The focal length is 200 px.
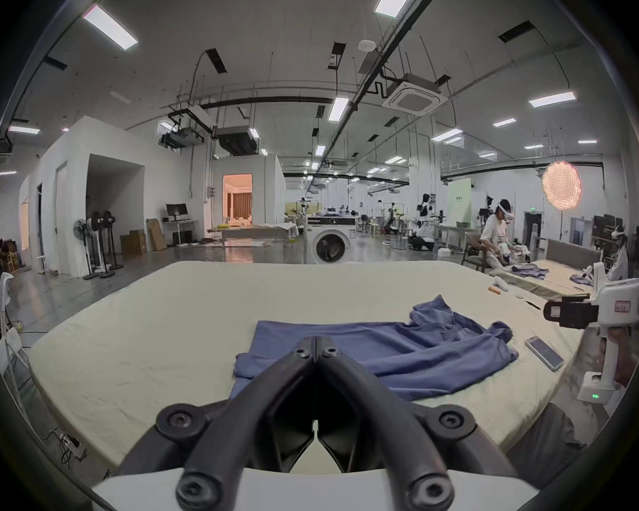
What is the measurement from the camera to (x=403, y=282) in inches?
34.66

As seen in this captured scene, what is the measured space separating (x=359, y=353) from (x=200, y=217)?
6938 millimetres

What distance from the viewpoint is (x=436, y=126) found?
6.200m

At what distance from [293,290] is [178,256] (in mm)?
4268

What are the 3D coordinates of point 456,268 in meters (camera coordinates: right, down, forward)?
(0.915, 0.091, 1.112)

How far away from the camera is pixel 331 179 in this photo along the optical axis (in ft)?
27.330

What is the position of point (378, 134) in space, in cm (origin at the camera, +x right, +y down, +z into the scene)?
(299.3, -605.6, 837.4)

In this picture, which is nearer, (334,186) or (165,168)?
(165,168)

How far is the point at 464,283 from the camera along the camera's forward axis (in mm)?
828

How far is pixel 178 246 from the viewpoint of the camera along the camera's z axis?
486.6 centimetres

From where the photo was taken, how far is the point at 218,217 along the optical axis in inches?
257.29

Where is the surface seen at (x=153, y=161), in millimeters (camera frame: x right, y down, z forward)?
(-4601, -2601, 3740)

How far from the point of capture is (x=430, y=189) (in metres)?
6.559

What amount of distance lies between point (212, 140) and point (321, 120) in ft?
15.518

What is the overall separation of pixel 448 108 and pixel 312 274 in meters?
8.641

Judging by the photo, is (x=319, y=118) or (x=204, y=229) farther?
(x=319, y=118)

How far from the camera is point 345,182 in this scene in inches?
330.82

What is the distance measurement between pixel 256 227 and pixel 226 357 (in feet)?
6.158

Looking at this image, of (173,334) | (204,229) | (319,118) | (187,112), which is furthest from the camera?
(319,118)

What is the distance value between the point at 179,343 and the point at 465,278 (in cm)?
129.9

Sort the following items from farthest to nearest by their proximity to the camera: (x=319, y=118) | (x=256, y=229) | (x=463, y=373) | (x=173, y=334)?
(x=319, y=118)
(x=256, y=229)
(x=173, y=334)
(x=463, y=373)

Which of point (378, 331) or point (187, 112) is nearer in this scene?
point (378, 331)

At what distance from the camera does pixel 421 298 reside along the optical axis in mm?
691
